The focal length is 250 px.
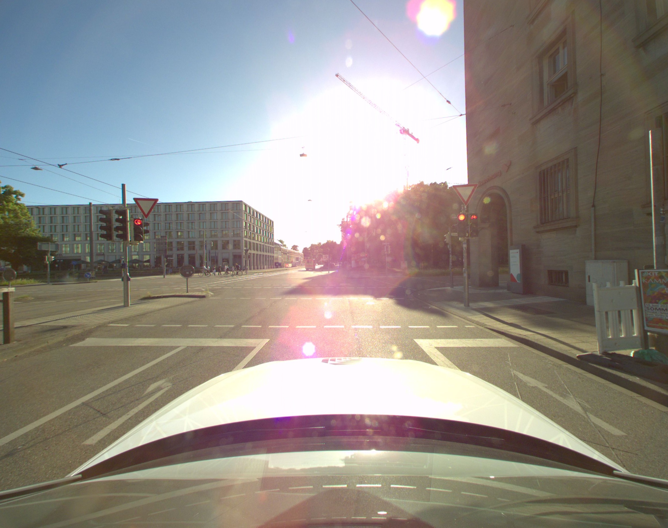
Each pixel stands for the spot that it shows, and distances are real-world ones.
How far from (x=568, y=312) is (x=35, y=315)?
1648 cm

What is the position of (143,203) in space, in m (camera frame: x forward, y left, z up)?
(9.14, 7.13, 2.12)

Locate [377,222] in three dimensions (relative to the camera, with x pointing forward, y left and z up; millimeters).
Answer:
(47084, -7308, 7477)

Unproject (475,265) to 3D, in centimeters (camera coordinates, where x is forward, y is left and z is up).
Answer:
(1391, -763, -17)

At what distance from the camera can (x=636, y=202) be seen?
6.28m

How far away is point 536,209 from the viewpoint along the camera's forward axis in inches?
372

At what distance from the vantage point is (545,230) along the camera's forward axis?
9.04m

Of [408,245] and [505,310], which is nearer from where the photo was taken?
[505,310]

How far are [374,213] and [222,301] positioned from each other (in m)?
37.7

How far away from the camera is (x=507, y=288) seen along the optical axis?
1122 cm

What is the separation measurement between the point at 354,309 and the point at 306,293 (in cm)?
541

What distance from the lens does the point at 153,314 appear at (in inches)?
309

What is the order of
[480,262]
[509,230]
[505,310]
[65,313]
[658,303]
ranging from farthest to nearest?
1. [480,262]
2. [509,230]
3. [65,313]
4. [505,310]
5. [658,303]

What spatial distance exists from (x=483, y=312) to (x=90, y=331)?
10364 mm

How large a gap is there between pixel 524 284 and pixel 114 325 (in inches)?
531

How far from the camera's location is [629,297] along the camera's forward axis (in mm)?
3700

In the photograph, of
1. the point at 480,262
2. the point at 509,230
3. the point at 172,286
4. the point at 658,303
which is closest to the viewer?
the point at 658,303

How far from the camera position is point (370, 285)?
17.8m

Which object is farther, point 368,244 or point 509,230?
point 368,244

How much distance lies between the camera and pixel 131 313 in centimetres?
796

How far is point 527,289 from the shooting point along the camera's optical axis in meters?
9.87

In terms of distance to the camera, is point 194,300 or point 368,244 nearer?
point 194,300

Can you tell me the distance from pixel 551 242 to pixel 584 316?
3753 mm
